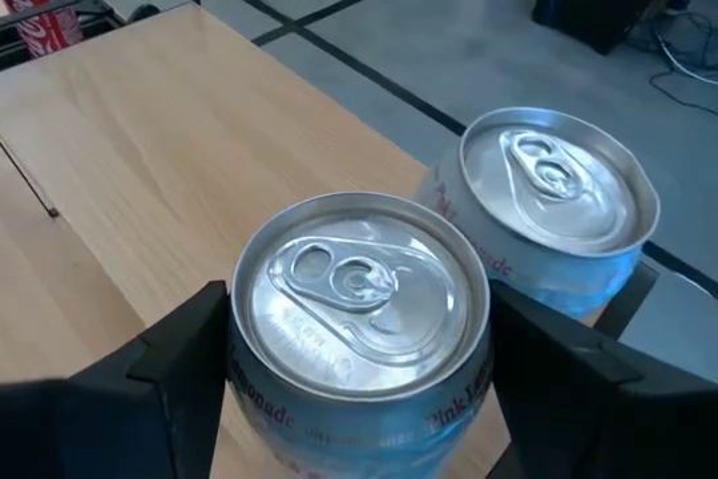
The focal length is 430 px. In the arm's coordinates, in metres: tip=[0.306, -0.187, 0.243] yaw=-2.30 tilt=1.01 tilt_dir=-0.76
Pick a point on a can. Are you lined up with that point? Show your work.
Can: pixel (360, 359)
Spot straight below the gripper: (355, 314)
Gap right in the picture: about -0.003 m
Gap up in the picture: about -0.020 m
Picture right, in the arm's axes = (cos(yaw), sin(yaw)) = (cos(-2.30), sin(-2.30)) = (-0.666, -0.746)
Picture up, in the arm's axes = (-sin(yaw), cos(yaw)) = (0.746, -0.666)
Move = gap right * picture right + gap up * picture up = -0.003 * (-0.666, -0.746) + (-0.020) * (0.746, -0.666) = (-0.013, 0.016) m
New position = tip + move = (0.306, -0.187) + (-0.013, 0.016) = (0.293, -0.171) m
Distance to move = sqrt((-0.013)^2 + 0.016^2) = 0.021 m
Lined up (within 0.02 m)? 0.021 >= 0.02, so no
